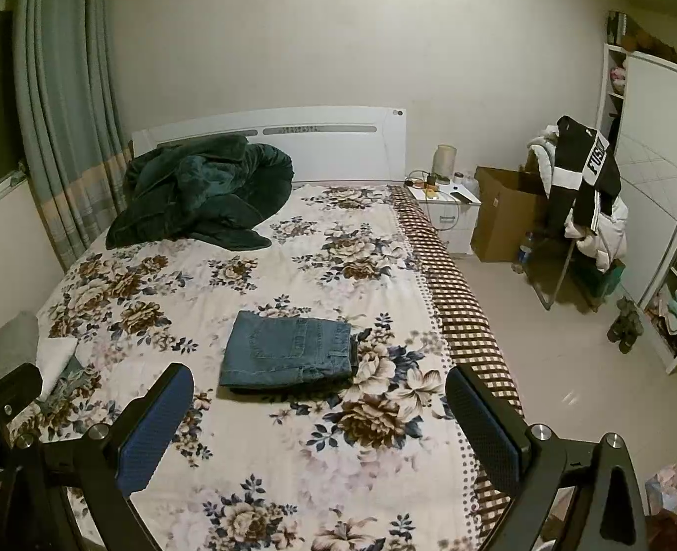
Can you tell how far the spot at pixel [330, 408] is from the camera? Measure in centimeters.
Roughly 70.3 centimeters.
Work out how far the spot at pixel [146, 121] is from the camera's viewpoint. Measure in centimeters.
Maybe 156.0 centimeters.
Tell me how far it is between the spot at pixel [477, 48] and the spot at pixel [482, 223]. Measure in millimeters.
Roughly 1242 millimeters.
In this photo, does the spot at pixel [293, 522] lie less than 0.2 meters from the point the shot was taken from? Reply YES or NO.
NO
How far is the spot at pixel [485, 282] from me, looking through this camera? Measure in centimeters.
Somewhere near 187.2 centimeters.
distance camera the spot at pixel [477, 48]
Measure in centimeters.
Approximately 144.0 centimeters.
